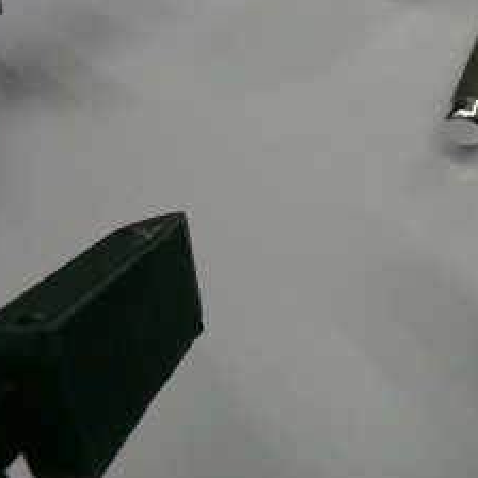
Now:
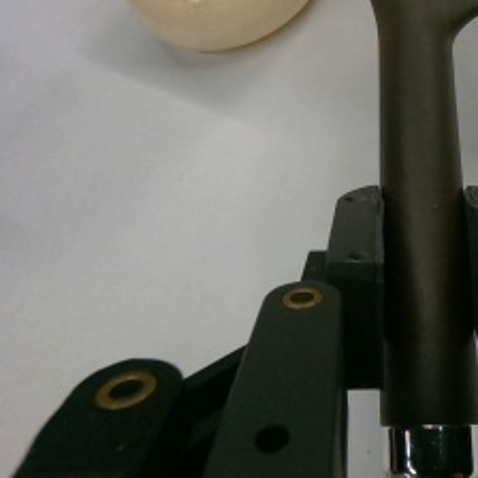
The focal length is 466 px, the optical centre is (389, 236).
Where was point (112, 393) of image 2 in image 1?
on the gripper
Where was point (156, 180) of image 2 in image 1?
[327, 42]
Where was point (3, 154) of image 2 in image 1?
[213, 24]
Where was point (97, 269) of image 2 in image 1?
[271, 91]
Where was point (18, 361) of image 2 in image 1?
[202, 141]
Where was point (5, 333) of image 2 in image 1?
[196, 124]
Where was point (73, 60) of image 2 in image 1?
out of view
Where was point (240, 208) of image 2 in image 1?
[389, 60]
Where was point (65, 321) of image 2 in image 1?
[241, 119]
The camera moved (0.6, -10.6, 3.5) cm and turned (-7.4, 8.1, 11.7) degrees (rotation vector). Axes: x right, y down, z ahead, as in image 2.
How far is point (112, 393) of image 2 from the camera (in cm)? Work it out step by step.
Match in image 1: it moves with the camera, so can't triangulate
Depth by eye: about 5.7 cm
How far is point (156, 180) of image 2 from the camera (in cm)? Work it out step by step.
Match in image 1: (327, 42)
Lens distortion: small
Corrected for the turn = (327, 42) rotated by (7.4, -8.1, -11.7) degrees = (203, -16)
Parallax in y = -16 - 180 = -196 px
Pixels from centre = -16 - 236 = -252 px
Depth = (focal length * move down - pixels from centre * move ahead) / parallax = (466 * (-10.6) - (-252) * 3.5) / (-196) = (-4939.6 - (-882)) / (-196) = -4057.6 / (-196) = 20.7 cm
